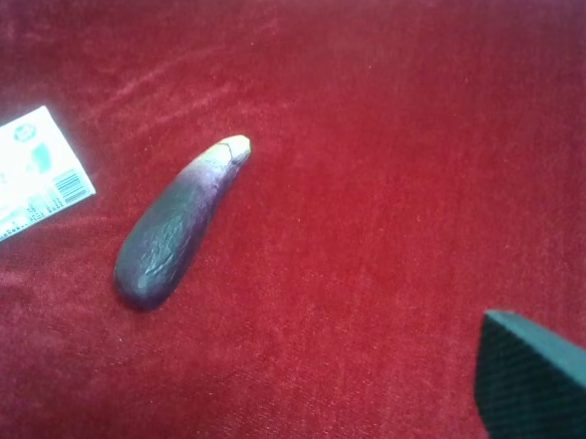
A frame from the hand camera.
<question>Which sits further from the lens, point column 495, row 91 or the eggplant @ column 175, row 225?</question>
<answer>Point column 495, row 91.</answer>
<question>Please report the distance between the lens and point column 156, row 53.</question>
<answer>Around 56.3 centimeters.</answer>
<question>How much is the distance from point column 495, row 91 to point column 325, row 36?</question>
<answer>Around 15.9 centimeters.</answer>
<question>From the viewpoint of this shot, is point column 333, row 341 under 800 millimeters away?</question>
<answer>Yep.</answer>
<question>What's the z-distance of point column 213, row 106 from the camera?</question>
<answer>Around 51.8 centimeters.</answer>
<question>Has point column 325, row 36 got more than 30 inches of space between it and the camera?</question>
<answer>Nope.</answer>
